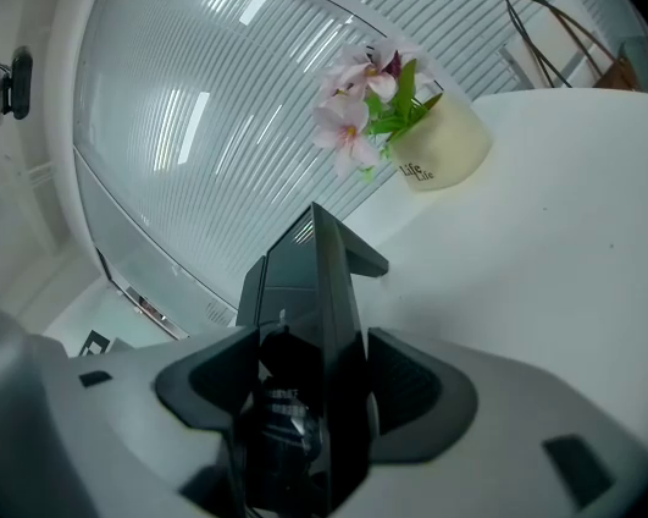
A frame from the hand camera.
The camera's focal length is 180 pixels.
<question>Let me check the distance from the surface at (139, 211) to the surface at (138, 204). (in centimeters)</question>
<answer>Around 4.0 cm, point to point.</answer>
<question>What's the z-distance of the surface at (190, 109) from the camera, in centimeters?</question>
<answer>Depth: 34.5 cm.</answer>
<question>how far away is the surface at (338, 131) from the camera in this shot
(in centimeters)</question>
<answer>Looks like 14.3 cm.</answer>
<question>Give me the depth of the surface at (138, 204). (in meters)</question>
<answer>0.585 m, roughly.</answer>
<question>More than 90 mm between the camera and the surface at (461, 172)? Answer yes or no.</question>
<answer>yes</answer>
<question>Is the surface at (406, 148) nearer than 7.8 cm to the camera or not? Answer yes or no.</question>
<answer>no</answer>
